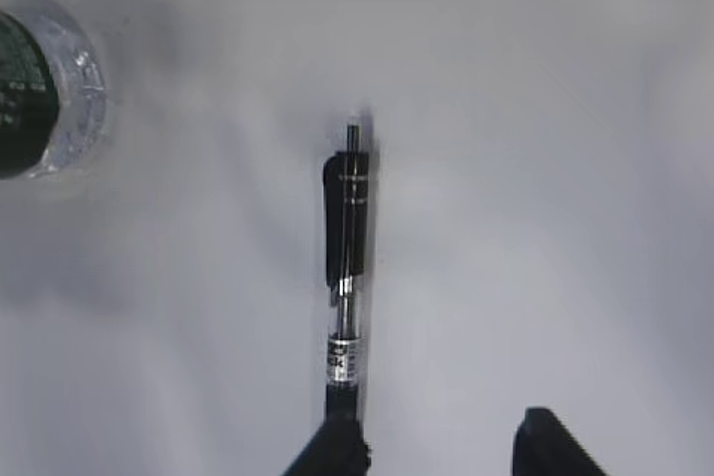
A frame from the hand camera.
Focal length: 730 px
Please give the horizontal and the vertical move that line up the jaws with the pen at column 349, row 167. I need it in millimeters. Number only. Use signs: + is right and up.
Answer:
-25, +5
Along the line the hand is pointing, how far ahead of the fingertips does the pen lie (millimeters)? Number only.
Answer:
140
